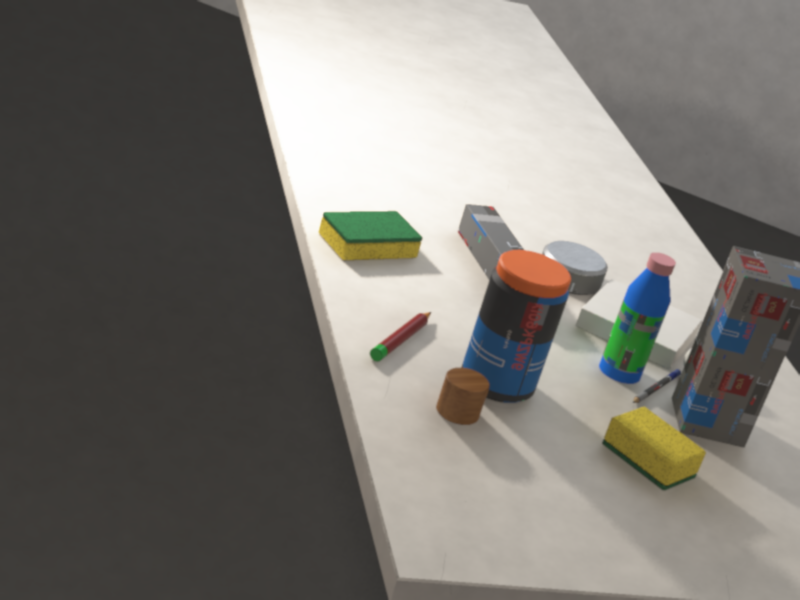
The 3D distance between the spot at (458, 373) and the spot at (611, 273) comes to 0.47 m.
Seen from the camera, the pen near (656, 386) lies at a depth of 1.68 m.
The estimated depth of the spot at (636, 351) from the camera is 1.67 m.
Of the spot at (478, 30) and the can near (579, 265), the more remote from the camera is the spot at (478, 30).
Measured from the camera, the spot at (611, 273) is 1.94 m away.
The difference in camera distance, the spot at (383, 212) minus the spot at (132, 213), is -1.66 m.
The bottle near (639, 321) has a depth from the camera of 1.65 m.
